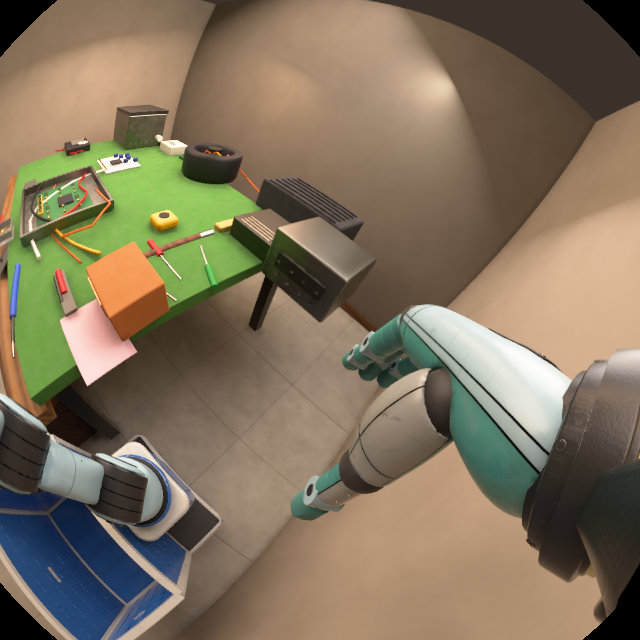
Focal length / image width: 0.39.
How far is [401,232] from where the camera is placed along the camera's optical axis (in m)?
1.665

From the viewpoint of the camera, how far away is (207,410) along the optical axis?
123.0 centimetres

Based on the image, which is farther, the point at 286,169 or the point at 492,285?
the point at 286,169

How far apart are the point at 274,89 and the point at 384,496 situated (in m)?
2.792

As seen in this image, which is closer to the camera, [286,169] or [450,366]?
[450,366]

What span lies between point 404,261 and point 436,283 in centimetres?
29.1

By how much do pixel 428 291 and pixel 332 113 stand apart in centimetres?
156.7

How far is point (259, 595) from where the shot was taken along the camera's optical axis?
0.489 metres

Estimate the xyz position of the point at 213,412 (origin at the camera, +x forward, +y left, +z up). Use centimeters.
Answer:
(123.9, 59.4, -51.6)

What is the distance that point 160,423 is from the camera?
41.65 inches

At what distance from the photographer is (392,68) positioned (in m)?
1.036

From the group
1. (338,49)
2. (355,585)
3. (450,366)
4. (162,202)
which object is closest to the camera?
(450,366)

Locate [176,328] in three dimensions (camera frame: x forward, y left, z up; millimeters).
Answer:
(1445, 938, -56)

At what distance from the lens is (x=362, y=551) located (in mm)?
457

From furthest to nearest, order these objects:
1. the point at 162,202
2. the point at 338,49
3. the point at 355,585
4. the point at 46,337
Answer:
the point at 338,49
the point at 162,202
the point at 46,337
the point at 355,585

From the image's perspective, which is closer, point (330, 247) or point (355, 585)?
point (355, 585)

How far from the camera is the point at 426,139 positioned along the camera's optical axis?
48.60 inches

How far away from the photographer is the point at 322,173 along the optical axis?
174.6 cm

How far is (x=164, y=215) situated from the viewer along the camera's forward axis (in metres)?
0.862

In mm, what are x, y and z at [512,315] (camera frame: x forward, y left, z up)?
(737, -717, 17)

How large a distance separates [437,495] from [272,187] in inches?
57.30

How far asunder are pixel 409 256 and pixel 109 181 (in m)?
2.082

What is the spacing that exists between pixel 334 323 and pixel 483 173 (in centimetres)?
162.9
